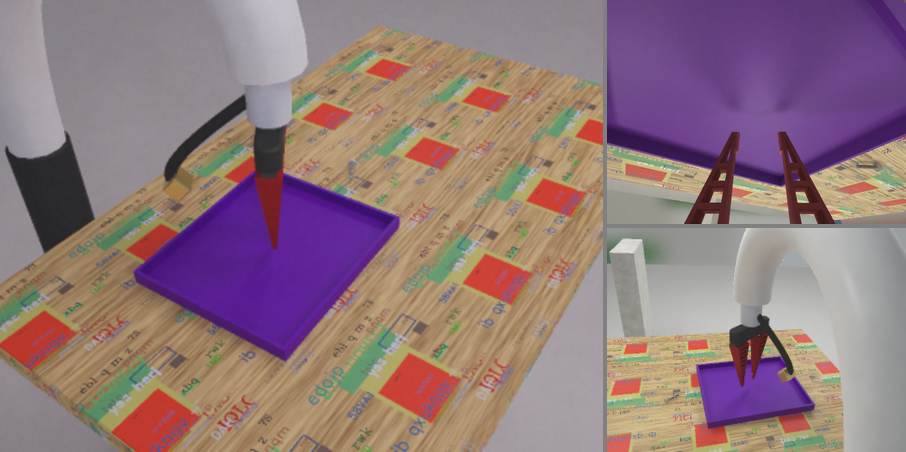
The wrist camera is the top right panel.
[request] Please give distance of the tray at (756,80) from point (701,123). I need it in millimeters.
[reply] 73 mm
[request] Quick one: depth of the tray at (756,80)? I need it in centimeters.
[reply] 9.8 cm
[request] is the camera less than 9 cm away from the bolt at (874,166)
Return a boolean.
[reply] False
